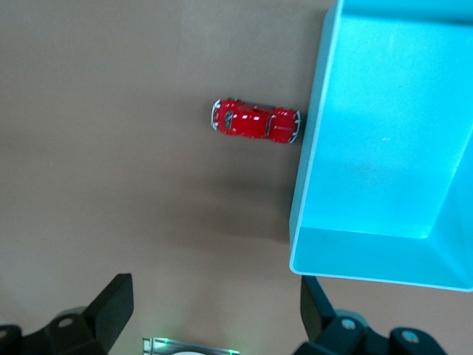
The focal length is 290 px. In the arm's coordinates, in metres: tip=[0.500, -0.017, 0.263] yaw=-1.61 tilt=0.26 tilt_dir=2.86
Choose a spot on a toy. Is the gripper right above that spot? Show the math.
Toy: pixel (235, 117)
Going straight down, the gripper lands at: (239, 153)
Offset right in the picture: about -0.003 m
Offset up in the picture: about 0.057 m
Picture right, in the arm's axes = (cos(yaw), sin(yaw)) = (cos(-1.61), sin(-1.61)) = (-0.039, -0.999)
Picture up, in the arm's axes = (-sin(yaw), cos(yaw)) = (0.999, -0.039)
Move = offset right * picture right + offset up * picture up = -0.003 * (-0.039, -0.999) + 0.057 * (0.999, -0.039) = (0.057, 0.001) m
Goal = tip + move = (0.500, -0.017) + (0.057, 0.001) = (0.557, -0.016) m
Distance to move = sqrt(0.057^2 + 0.001^2) = 0.057 m
Lined up (within 0.02 m)? 0.057 >= 0.02, so no
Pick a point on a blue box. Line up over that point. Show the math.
Blue box: pixel (381, 212)
Going straight down, the gripper lands at: (239, 153)
Offset right in the picture: about 0.215 m
Offset up in the picture: about -0.091 m
Picture right, in the arm's axes = (cos(yaw), sin(yaw)) = (cos(-1.61), sin(-1.61)) = (-0.039, -0.999)
Picture up, in the arm's axes = (-sin(yaw), cos(yaw)) = (0.999, -0.039)
Move = offset right * picture right + offset up * picture up = 0.215 * (-0.039, -0.999) + (-0.091) * (0.999, -0.039) = (-0.099, -0.211) m
Goal = tip + move = (0.500, -0.017) + (-0.099, -0.211) = (0.401, -0.228) m
Distance to move = sqrt((-0.099)^2 + (-0.211)^2) = 0.233 m
Lined up to begin with (within 0.02 m)? 0.233 >= 0.02, so no
